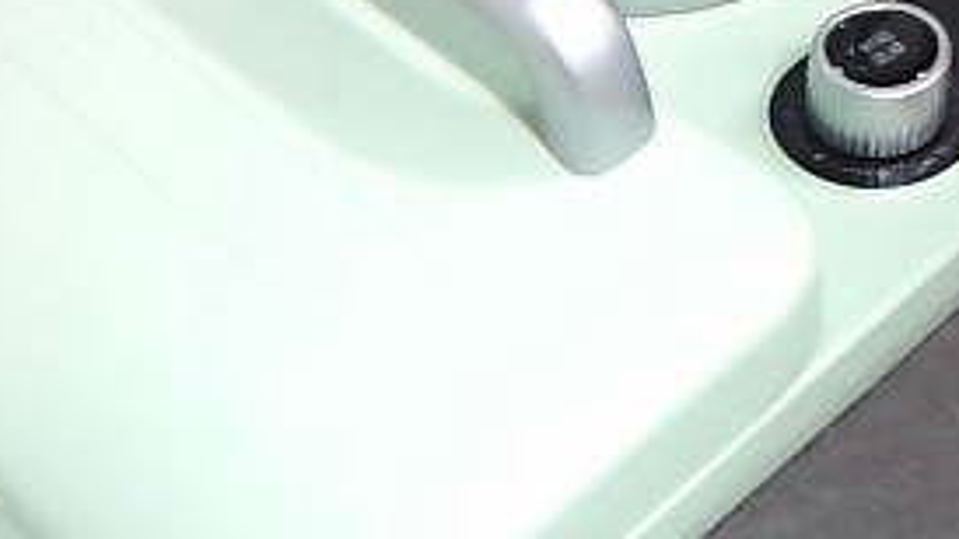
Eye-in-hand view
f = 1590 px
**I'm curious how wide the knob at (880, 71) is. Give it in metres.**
0.03

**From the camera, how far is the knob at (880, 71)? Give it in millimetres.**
370

